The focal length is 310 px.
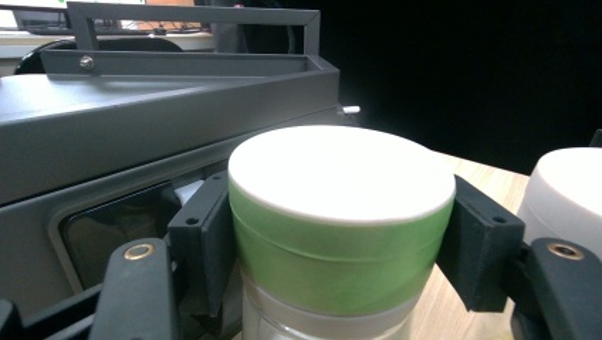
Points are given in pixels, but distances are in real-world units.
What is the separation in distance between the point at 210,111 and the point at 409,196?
12.2cm

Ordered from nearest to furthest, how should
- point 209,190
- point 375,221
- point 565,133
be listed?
point 375,221
point 209,190
point 565,133

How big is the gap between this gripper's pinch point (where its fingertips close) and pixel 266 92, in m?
0.091

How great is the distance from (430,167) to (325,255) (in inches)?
1.61

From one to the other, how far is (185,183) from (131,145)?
33 millimetres

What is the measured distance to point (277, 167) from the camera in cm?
7.8

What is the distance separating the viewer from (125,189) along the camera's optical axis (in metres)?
0.143

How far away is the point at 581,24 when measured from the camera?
26.27 inches

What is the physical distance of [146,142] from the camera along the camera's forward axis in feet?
0.472

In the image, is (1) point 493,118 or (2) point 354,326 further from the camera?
(1) point 493,118

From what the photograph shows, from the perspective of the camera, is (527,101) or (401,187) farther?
(527,101)

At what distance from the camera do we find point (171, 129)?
0.493 feet

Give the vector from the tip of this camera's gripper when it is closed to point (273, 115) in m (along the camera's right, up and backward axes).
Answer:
(-0.027, 0.042, -0.076)

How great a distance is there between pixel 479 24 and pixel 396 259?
986mm

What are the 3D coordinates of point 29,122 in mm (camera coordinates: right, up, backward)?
(-101, 18, -114)

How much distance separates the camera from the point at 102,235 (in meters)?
0.128

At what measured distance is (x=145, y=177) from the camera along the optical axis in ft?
0.484

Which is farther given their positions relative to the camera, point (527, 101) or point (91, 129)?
point (527, 101)

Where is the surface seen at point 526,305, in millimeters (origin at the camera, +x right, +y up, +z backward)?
(47, -28, -64)

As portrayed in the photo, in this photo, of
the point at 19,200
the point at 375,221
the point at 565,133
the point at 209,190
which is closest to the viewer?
the point at 375,221

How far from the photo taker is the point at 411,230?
0.064m

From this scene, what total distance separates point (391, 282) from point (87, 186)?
0.426ft

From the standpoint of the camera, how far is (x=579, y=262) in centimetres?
6.1

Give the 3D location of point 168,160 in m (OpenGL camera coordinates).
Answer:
(-0.065, 0.005, -0.151)

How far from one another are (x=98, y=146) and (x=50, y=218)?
35 mm

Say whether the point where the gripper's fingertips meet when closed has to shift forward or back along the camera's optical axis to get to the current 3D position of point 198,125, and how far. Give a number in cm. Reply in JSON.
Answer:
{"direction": "forward", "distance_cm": 4.5}

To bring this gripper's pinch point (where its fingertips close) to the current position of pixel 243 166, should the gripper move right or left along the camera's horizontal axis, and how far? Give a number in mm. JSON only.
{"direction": "left", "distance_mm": 24}
